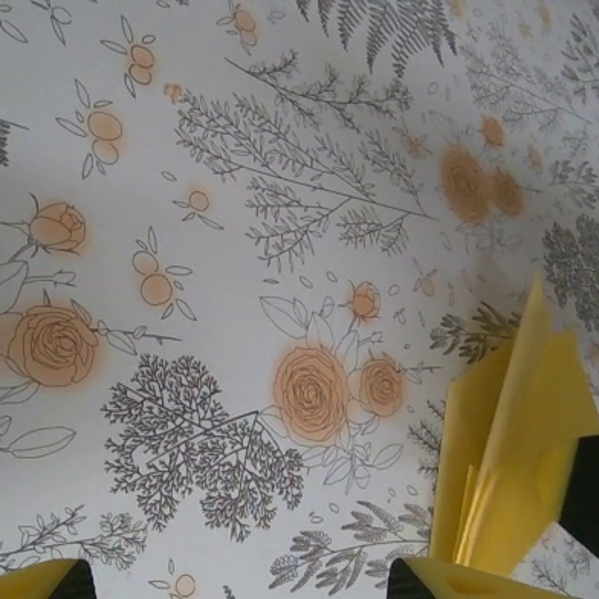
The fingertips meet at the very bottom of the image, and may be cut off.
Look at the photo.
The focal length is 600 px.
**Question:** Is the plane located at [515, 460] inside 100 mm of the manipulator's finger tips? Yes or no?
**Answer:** no

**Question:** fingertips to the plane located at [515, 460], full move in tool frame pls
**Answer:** 125 mm to the right, 80 mm down, 150 mm forward

